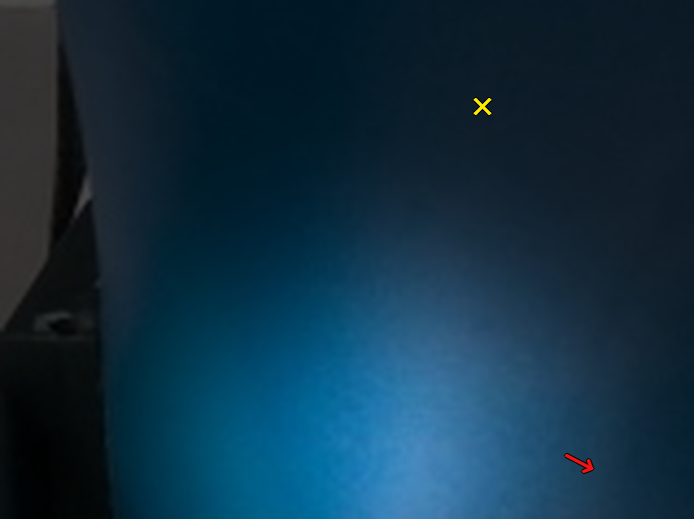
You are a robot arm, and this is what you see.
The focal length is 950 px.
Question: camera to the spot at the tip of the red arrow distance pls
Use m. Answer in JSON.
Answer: {"value_m": 0.063}

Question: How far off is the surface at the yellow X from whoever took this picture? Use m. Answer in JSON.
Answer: {"value_m": 0.047}

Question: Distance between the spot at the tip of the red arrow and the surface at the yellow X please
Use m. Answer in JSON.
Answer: {"value_m": 0.028}

